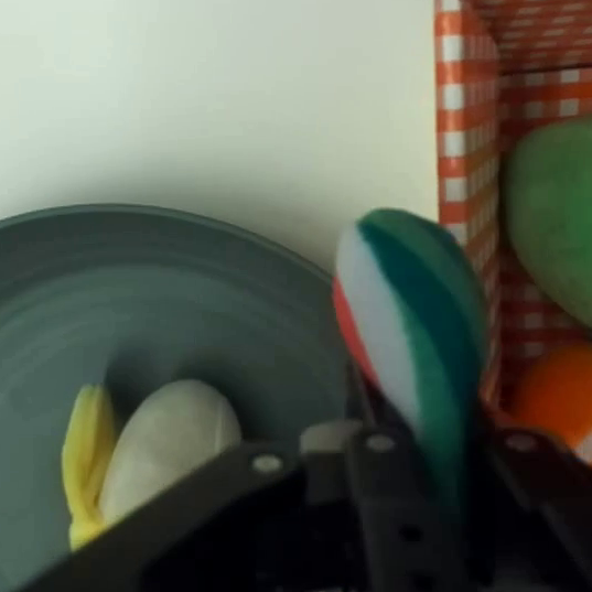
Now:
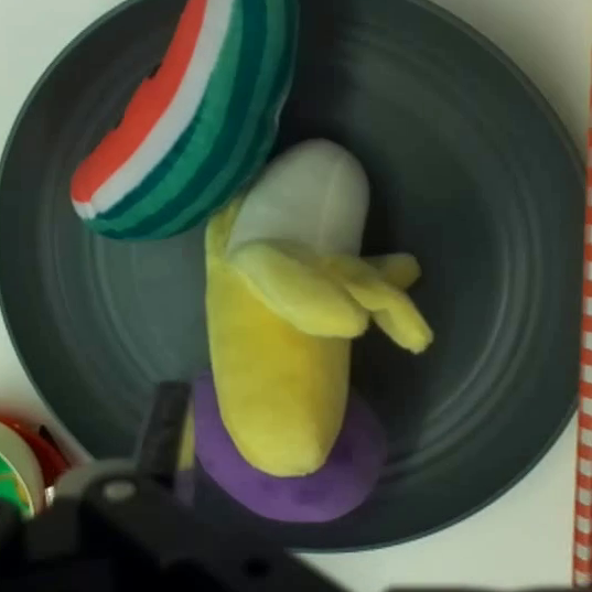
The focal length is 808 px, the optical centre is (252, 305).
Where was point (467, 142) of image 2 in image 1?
[329, 369]
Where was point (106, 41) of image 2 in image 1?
out of view
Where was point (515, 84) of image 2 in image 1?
hidden
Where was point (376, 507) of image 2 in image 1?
out of view
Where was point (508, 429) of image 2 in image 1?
out of view
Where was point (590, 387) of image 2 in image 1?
out of view
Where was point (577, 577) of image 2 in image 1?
out of view
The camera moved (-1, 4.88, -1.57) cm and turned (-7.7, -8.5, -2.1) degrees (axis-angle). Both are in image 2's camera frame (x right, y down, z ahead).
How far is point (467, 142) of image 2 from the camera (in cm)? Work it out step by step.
Same point in image 1: (329, 369)
Lens distortion: small
Without the rotation = (329, 369) rotated by (7.7, 8.5, 2.1) degrees = (452, 265)
Disparity in y = 265 - 142 = 123 px
Pixels from centre = 265 - 305 = -40 px
Depth = (focal length × move down - pixels from centre × move ahead) / disparity = (808 × 4.88 - (-40) × (-1.57)) / 123 = (3943.04 - 62.8) / 123 = 3880.24 / 123 = 31.5 cm
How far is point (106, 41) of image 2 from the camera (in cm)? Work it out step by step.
Same point in image 1: out of view, so can't triangulate
Depth ≈ 31.5 cm
